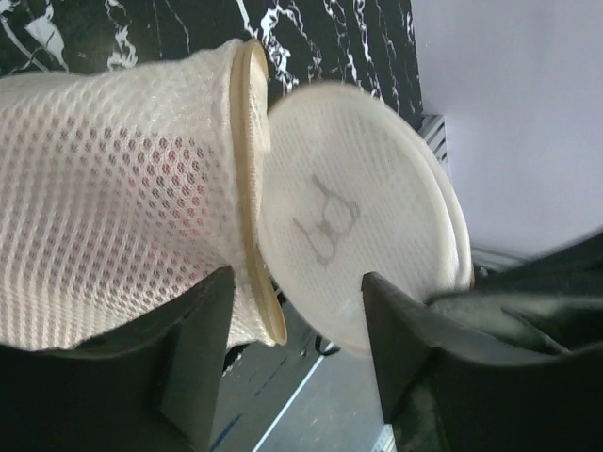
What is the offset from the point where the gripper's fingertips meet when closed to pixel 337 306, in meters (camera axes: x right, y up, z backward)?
(0.023, -0.028, -0.078)

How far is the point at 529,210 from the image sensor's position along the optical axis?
64.0 cm

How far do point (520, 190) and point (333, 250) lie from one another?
56.1 centimetres

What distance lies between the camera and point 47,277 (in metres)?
0.152

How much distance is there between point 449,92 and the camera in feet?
1.918

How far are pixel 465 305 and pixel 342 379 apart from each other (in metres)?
0.415

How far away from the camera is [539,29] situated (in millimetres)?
463

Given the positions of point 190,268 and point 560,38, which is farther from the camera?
point 560,38

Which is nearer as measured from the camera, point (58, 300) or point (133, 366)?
point (133, 366)

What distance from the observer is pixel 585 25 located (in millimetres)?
437

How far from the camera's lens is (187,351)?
9.0 cm

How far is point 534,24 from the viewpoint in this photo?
1.518 feet

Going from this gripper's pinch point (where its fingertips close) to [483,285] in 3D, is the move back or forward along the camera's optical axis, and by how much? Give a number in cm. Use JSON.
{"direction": "forward", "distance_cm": 2.3}

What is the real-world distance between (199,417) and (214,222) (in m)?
0.071

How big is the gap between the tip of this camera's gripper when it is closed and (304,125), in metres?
0.077

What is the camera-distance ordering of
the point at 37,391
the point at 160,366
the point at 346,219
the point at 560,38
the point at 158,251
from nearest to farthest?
the point at 37,391 → the point at 160,366 → the point at 158,251 → the point at 346,219 → the point at 560,38

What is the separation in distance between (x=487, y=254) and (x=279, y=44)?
601 millimetres

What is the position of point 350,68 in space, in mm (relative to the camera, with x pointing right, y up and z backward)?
(54, 181, -410)

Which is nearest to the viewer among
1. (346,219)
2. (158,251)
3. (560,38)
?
(158,251)

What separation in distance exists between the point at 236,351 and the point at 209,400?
267 millimetres

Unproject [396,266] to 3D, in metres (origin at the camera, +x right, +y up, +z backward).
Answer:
(0.046, -0.018, -0.180)

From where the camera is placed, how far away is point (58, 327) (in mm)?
164

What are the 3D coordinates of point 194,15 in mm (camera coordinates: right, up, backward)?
(-78, 154, -262)

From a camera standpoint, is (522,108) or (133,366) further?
(522,108)

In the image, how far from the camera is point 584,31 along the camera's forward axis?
44.1cm

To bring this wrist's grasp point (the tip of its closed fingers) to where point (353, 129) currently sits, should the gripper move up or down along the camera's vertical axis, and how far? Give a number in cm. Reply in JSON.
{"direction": "up", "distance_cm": 6.5}

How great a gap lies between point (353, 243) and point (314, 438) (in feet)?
1.420
